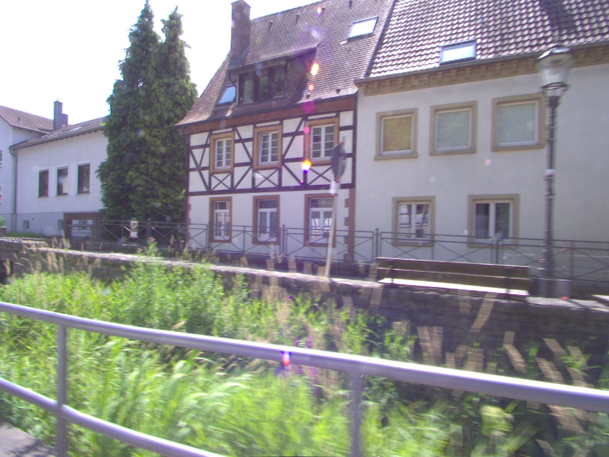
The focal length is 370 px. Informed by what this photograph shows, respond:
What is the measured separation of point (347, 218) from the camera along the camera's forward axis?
44.3 ft

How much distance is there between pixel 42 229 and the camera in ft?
83.5

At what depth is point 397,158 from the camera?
1278cm

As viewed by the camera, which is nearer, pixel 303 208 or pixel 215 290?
pixel 215 290

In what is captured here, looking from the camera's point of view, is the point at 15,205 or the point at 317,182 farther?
the point at 15,205

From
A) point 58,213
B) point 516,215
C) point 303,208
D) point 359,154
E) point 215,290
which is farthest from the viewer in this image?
point 58,213

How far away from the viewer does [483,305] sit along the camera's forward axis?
16.8 ft

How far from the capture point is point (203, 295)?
665cm

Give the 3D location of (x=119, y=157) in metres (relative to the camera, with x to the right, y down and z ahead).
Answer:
(-9.61, -3.52, 19.13)

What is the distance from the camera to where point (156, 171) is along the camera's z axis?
60.8ft

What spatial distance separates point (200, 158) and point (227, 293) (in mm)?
10955

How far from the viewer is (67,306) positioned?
721cm

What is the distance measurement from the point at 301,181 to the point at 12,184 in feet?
83.5

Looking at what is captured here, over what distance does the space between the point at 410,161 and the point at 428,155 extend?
23.1 inches

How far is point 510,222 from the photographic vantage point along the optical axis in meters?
11.5

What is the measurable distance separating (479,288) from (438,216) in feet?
23.2

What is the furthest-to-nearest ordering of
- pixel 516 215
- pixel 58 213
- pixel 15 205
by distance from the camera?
pixel 15 205 → pixel 58 213 → pixel 516 215

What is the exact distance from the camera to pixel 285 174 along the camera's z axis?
1466 centimetres

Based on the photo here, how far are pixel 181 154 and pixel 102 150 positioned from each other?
21.0 ft

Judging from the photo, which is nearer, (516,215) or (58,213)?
(516,215)

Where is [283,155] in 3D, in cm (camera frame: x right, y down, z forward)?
(-84, -275, 1471)

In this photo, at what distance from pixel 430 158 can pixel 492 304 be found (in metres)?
8.15

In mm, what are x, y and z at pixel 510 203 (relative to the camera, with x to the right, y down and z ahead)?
(6287, -731, 11652)
